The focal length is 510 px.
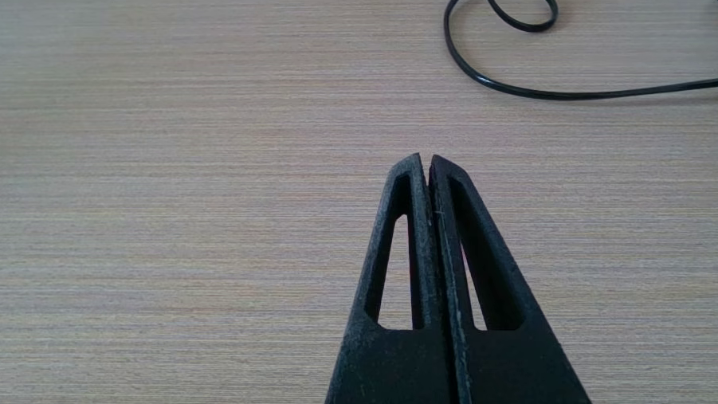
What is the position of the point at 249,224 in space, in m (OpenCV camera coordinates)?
(-0.048, 0.009, 0.227)

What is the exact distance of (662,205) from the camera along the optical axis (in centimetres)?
21.9

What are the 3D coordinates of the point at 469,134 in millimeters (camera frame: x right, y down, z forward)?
(55, -34, 254)

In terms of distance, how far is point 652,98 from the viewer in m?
0.264

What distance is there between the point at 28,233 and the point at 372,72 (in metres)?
0.184

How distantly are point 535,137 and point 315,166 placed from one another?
0.108 metres

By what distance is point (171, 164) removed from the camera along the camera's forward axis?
0.827ft

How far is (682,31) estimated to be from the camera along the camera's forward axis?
0.300 metres

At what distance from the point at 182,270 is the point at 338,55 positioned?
0.505 feet

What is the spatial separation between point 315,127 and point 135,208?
9.2cm

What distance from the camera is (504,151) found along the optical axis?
246 millimetres

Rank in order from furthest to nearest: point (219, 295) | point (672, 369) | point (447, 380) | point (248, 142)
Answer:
point (248, 142) → point (219, 295) → point (672, 369) → point (447, 380)

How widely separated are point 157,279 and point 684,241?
0.712 feet

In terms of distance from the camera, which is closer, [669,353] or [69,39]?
[669,353]

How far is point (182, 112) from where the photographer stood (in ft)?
0.905

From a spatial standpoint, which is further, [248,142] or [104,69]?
[104,69]

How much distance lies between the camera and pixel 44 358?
0.194m

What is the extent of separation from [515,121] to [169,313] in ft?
0.599

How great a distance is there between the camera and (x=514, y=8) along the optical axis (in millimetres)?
324

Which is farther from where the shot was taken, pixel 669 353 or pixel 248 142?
pixel 248 142

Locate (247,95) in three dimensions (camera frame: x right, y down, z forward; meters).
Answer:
(-0.061, -0.058, 0.282)

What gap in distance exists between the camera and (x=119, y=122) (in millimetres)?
273

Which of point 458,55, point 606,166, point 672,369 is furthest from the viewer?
point 458,55
